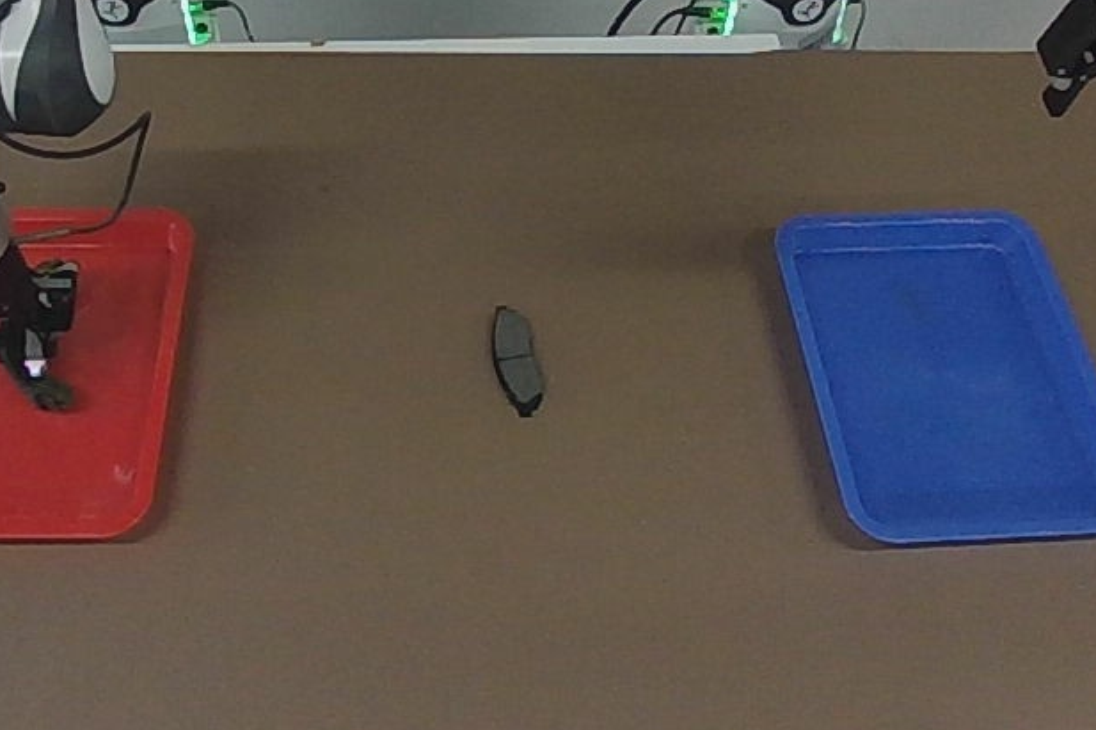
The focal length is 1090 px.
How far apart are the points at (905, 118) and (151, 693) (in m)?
0.943
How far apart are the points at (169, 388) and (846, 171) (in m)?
0.717
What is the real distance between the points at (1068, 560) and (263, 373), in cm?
70.6
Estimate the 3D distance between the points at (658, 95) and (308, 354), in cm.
49.3
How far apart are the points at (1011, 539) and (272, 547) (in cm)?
61.7
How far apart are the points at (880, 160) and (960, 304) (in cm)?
18.6
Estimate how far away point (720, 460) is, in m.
0.956
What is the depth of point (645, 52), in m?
1.247
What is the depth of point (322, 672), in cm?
84.5
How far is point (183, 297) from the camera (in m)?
1.015
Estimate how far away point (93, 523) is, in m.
0.890
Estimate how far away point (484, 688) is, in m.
0.841
